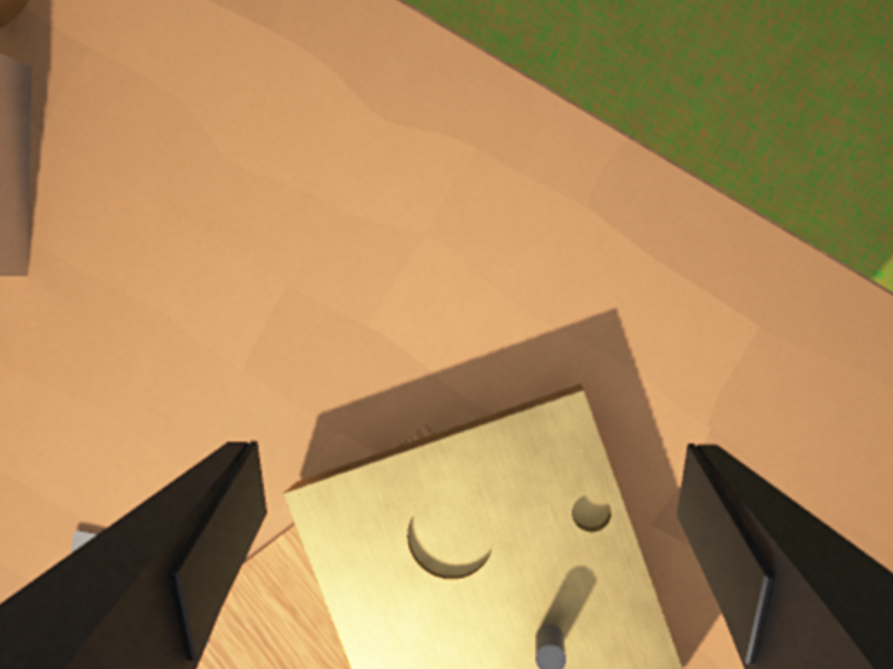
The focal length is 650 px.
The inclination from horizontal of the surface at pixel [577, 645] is 0 deg.
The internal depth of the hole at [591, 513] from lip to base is 0.007 metres.
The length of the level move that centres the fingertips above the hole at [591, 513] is 0.085 metres.
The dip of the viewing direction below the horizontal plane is 81 deg.
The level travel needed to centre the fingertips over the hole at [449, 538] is 0.094 metres.
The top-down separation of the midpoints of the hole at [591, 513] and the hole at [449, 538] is 0.072 metres.
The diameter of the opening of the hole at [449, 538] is 0.044 metres.
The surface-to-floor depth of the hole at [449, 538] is 0.004 metres.
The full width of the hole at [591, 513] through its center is 0.019 metres.
